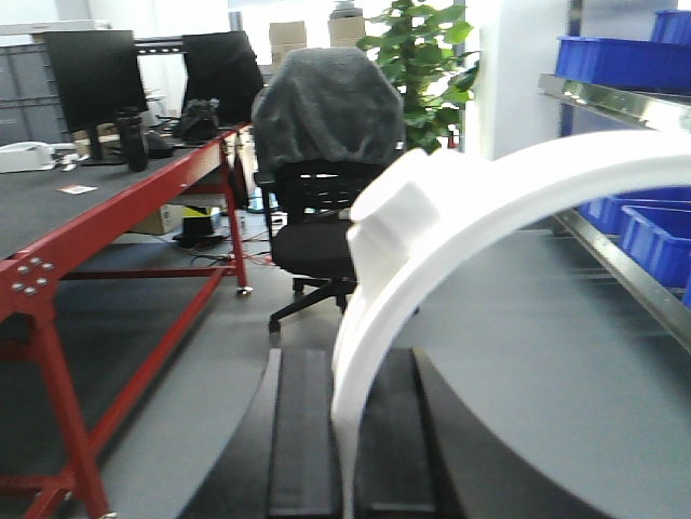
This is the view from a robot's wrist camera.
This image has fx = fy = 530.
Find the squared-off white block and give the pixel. (397,221)
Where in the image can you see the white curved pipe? (485,200)
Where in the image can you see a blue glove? blue glove not visible
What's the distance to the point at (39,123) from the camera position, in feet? about 7.7ft
